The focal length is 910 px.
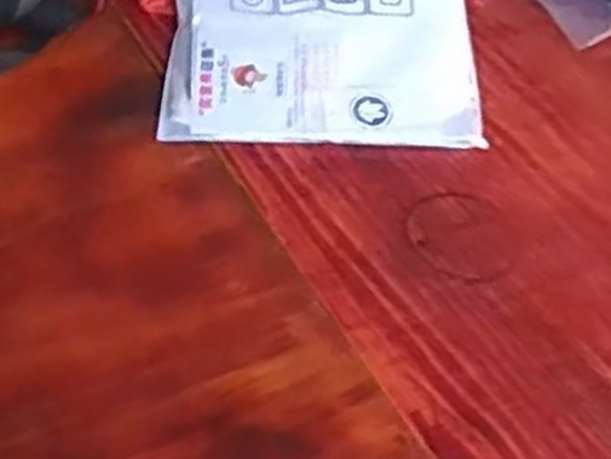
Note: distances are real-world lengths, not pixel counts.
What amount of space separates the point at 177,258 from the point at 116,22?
25.2 cm

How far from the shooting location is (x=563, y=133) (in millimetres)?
744

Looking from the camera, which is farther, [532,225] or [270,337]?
[532,225]

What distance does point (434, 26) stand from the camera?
0.746 meters

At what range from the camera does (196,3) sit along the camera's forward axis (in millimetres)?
732

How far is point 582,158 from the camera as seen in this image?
0.729 meters

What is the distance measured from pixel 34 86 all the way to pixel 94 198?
0.128 m

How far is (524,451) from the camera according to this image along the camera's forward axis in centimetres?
56.7

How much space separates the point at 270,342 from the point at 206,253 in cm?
7.6

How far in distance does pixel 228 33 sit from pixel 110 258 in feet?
0.714

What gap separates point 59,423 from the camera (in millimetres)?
520

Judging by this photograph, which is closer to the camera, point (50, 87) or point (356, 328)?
point (356, 328)

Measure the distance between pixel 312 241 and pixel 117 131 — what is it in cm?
16.8

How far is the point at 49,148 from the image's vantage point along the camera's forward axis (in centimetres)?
65.4

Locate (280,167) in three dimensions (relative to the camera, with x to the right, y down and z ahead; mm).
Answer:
(-21, -43, 673)

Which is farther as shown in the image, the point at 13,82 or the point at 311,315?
the point at 13,82

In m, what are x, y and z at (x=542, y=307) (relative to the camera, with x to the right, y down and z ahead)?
(0.139, 0.050, 0.634)

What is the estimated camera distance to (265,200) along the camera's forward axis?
0.651 meters

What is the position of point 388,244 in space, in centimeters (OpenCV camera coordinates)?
(5.0, 1.1, 64.8)

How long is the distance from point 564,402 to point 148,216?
275 millimetres

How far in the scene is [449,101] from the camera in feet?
2.366
